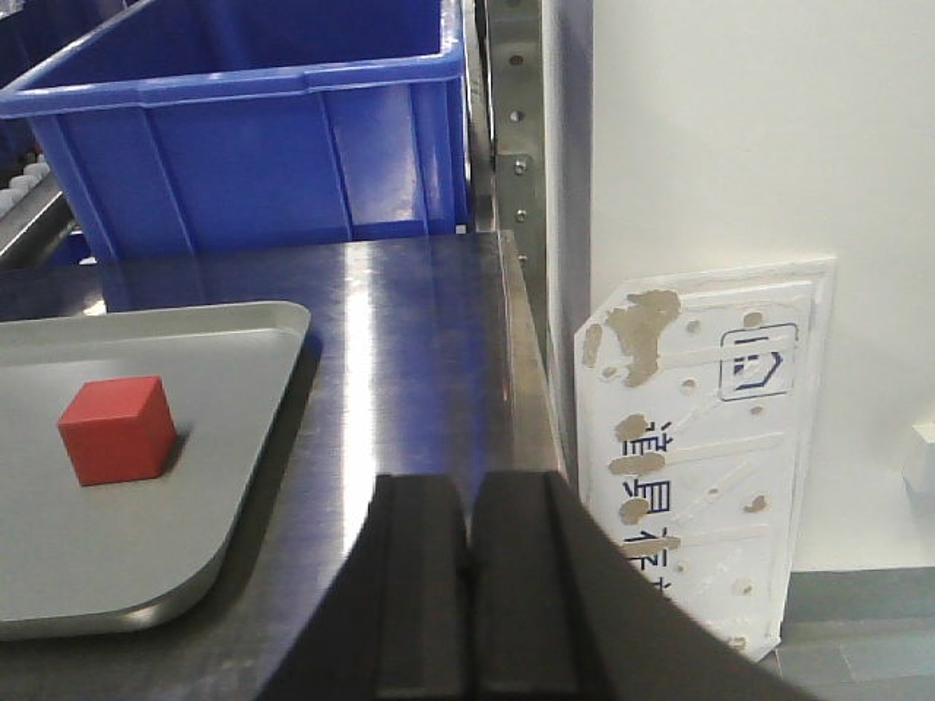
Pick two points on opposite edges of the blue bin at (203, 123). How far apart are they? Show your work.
Physical size: about 30.8 cm
Edge pixels: (39, 137), (464, 103)
Size in the image = sqrt((464 - 39)^2 + (137 - 103)^2) = 426 px
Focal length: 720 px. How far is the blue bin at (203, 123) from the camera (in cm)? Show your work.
Distance = focal length * physical size / size in the image = 720 * 30.8 / 426 = 52.1 cm
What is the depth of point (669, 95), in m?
0.720
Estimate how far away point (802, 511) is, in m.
1.016
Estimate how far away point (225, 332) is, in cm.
45.8
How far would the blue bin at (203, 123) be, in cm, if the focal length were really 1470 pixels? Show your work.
Distance = focal length * physical size / size in the image = 1470 * 30.8 / 426 = 106.3 cm
